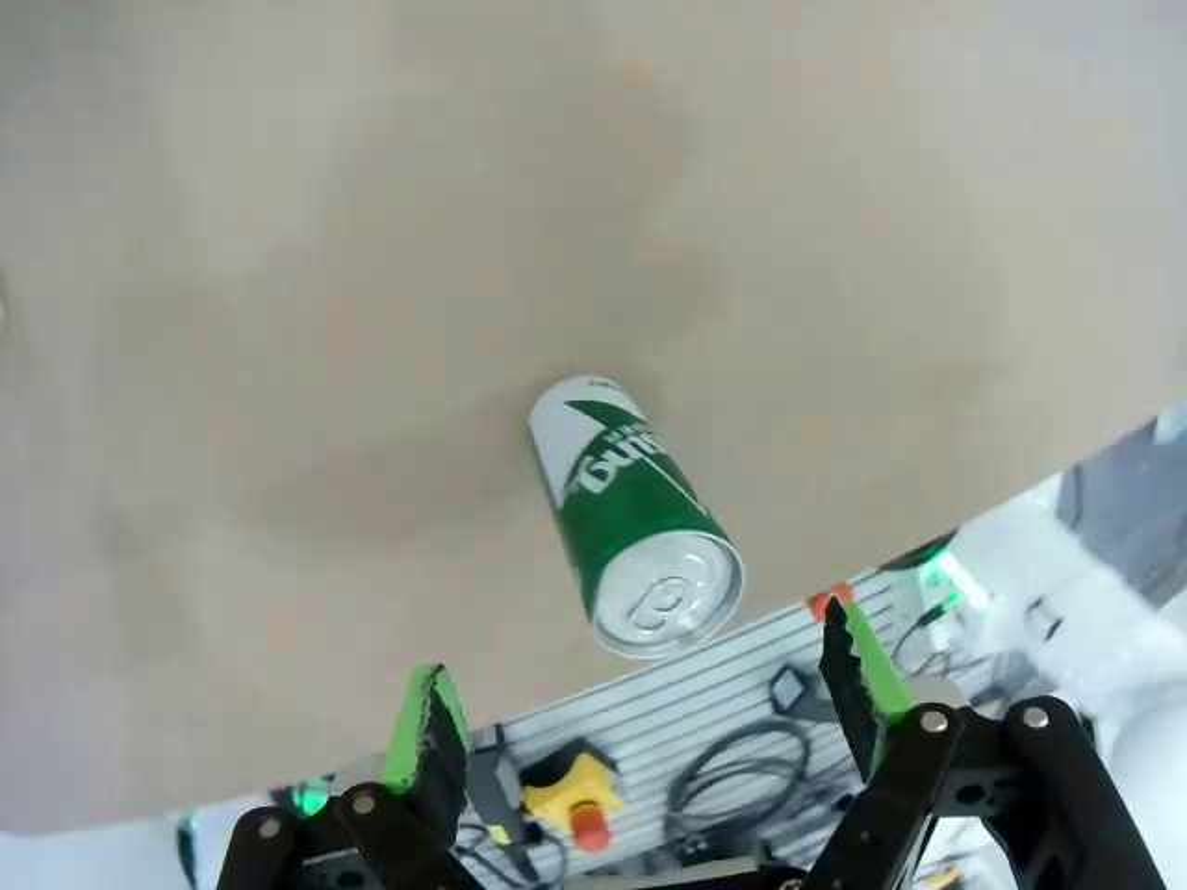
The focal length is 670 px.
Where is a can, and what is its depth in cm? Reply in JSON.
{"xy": [661, 575], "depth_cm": 20.0}
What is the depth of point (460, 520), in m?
0.329
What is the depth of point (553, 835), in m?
0.719
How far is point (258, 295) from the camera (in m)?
0.255
